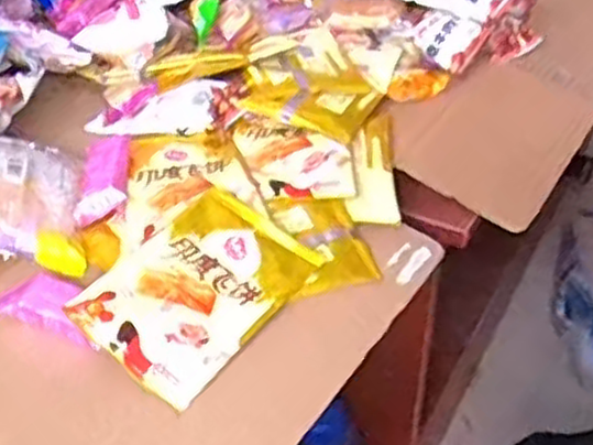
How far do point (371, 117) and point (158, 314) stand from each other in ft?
0.95

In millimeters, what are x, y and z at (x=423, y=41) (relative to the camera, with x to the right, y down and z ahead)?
(123, -176, 799)

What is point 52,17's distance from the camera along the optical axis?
2.580 feet

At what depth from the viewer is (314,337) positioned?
54.9 cm

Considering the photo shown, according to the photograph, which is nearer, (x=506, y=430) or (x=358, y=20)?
(x=358, y=20)

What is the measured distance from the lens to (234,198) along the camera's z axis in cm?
61.2

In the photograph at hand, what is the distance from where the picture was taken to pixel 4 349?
0.53m

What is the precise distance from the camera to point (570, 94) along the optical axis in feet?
2.63

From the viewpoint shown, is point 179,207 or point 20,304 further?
point 179,207

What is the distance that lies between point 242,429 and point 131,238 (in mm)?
174

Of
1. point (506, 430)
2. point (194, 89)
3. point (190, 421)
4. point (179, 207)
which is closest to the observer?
point (190, 421)

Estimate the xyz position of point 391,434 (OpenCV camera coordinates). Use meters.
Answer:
(0.105, 0.237, 0.944)

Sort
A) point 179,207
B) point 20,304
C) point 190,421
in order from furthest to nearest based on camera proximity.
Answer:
1. point 179,207
2. point 20,304
3. point 190,421

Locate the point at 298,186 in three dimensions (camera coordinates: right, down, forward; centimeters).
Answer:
(0.2, -2.8, 64.6)

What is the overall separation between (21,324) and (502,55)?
535mm

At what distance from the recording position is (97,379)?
20.01 inches

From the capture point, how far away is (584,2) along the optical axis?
3.408 feet

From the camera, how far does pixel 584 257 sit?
1.04m

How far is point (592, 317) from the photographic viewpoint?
40.92 inches

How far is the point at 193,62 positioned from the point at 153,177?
0.18 metres

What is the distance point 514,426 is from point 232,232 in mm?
674

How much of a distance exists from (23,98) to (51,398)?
28.7 cm

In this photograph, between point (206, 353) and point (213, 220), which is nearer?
point (206, 353)
